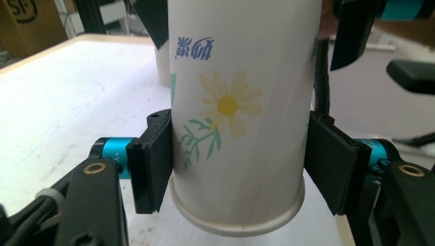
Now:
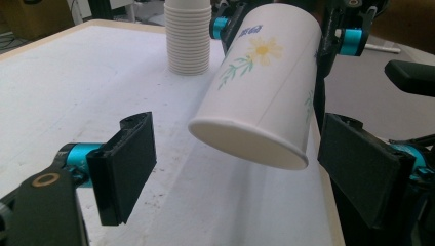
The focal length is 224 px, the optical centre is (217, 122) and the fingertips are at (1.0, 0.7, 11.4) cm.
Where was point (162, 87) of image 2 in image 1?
[152, 102]
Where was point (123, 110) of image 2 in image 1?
[110, 130]
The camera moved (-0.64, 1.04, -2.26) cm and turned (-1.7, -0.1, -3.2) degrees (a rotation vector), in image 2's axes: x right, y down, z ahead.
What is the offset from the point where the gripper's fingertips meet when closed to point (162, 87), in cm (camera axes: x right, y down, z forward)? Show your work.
Match in image 1: (152, 102)
Lens distortion: small
With the camera's turn undone = (152, 102) rotated by (1.7, 0.1, 3.2) degrees = (154, 92)
Disparity in x = 154 - 162 = -8 px, too small to triangulate
Depth by eye ≈ 33.8 cm
Right of the camera ≈ -8.4 cm
Down from the camera ≈ -5.4 cm
Offset = (right, down, depth) - fingertips = (-8.4, -5.4, 33.8) - (1.0, 0.7, 11.4) = (-9.4, -6.1, 22.4) cm
Is that point where the fingertips would close? no
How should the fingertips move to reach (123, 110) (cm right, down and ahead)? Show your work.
Match in image 1: (110, 130)
Lens distortion: small
With the camera's turn undone = (110, 130) rotated by (1.7, 0.1, 3.2) degrees = (110, 117)
Disparity in x = 110 - 123 = -13 px
Pixels from centre = 110 - 217 = -107 px
Depth = (focal length · move right - pixels from centre · move ahead) / disparity = (224 · (-0.64) - (-107) · (-2.26)) / (-13) = (-143.36 - 241.82) / (-13) = -385.18 / (-13) = 29.6 cm
Right of the camera = (x - centre x) · depth / focal length = (123 - 217) · 29.6 / 224 = -12.4 cm
Down from the camera = (y - centre y) · depth / focal length = (110 - 122) · 29.6 / 224 = -1.6 cm
Offset = (right, down, depth) - fingertips = (-12.4, -1.6, 29.6) - (1.0, 0.7, 11.4) = (-13.4, -2.3, 18.2) cm
Is that point where the fingertips would close? no
